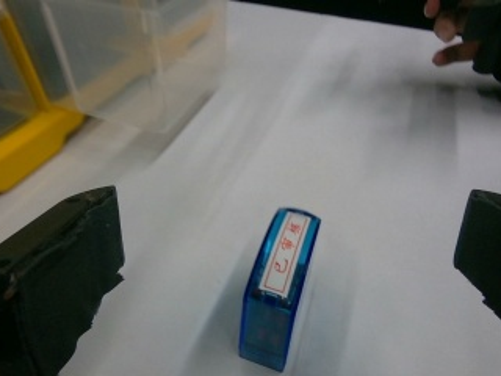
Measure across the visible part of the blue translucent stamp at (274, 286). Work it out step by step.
Real size ≈ 1.9 cm
Opposite edges: (249, 280), (300, 293)
Apparent size = √((300 − 249)² + (293 − 280)²) = 53 px
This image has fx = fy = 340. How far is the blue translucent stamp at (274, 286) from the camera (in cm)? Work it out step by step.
Distance = focal length × real size ÷ apparent size = 340 × 1.9 ÷ 53 = 12.2 cm
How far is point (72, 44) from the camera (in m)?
0.203
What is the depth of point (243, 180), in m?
0.239
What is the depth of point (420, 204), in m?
0.229
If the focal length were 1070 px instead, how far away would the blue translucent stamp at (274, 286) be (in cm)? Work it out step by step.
Distance = focal length × real size ÷ apparent size = 1070 × 1.9 ÷ 53 = 38.4 cm
